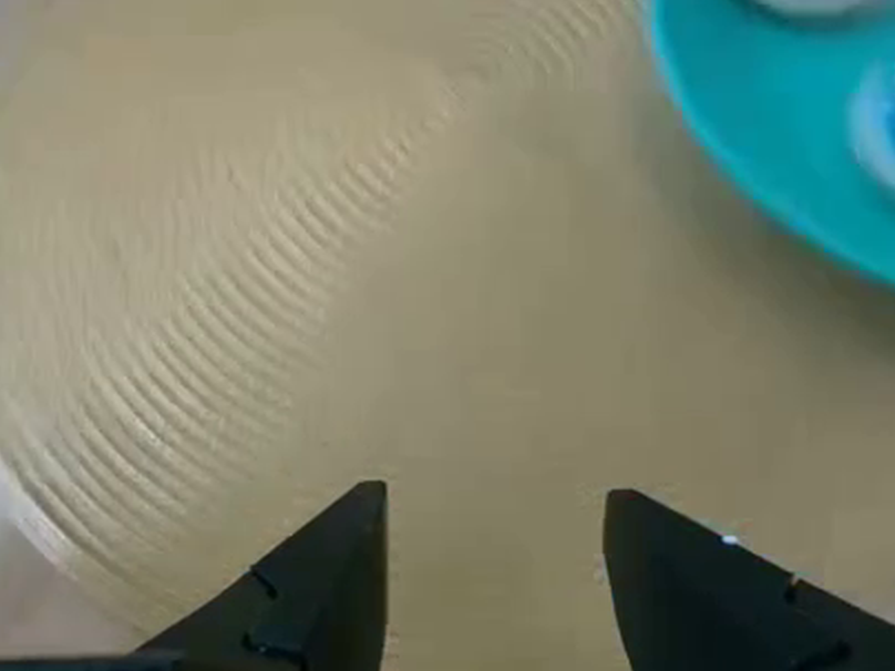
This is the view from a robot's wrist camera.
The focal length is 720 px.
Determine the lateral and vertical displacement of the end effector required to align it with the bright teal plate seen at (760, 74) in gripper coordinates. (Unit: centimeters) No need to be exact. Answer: 8 centimetres right, then 7 centimetres up
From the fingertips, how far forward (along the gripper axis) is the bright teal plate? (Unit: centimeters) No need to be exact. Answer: 13 centimetres
